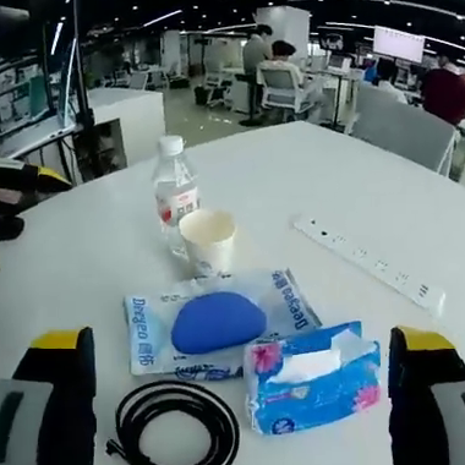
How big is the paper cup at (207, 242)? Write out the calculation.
Physical size ≈ 8.9 cm
Endpoints: (207, 209), (207, 275)
Apparent size = 275 − 209 = 66 px
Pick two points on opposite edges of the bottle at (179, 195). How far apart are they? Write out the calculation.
Physical size ≈ 5.6 cm
Endpoints: (155, 198), (197, 193)
Apparent size = √((197 − 155)² + (198 − 193)²) = 42 px
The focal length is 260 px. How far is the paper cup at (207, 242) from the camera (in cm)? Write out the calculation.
Depth = focal length × physical size ÷ apparent size = 260 × 8.9 ÷ 66 = 35.1 cm
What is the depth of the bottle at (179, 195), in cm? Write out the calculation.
Depth = focal length × physical size ÷ apparent size = 260 × 5.6 ÷ 42 = 34.7 cm
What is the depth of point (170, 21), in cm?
460.9
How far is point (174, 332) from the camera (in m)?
0.277
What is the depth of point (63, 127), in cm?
58.5
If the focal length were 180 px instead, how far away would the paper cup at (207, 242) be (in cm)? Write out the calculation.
Depth = focal length × physical size ÷ apparent size = 180 × 8.9 ÷ 66 = 24.3 cm
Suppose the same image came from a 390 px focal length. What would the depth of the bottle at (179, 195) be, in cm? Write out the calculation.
Depth = focal length × physical size ÷ apparent size = 390 × 5.6 ÷ 42 = 52.0 cm
